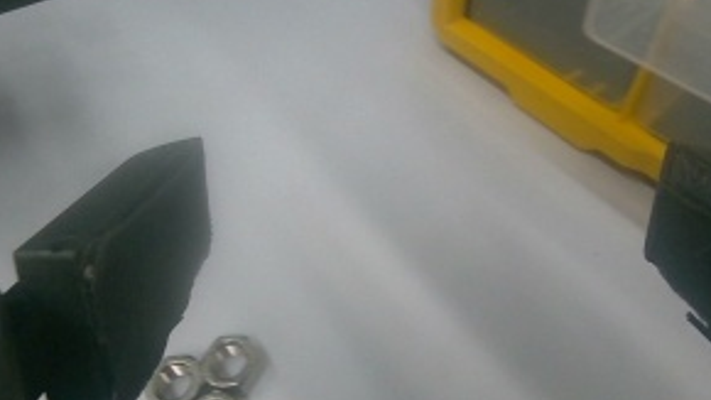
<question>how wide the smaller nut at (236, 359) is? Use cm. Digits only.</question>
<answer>2.2</answer>
